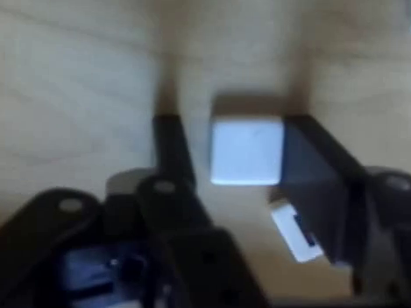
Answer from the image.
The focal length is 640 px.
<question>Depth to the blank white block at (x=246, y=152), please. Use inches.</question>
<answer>6.6 inches</answer>
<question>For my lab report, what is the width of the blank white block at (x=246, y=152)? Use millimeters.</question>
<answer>18 millimeters</answer>
